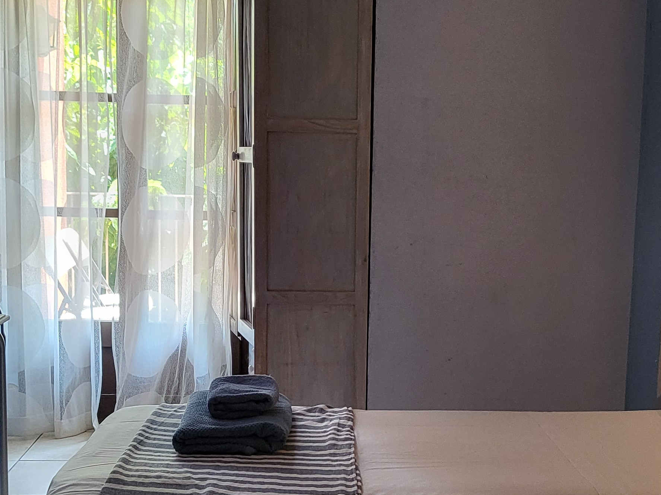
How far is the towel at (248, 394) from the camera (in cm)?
289.4
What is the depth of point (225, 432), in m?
3.00
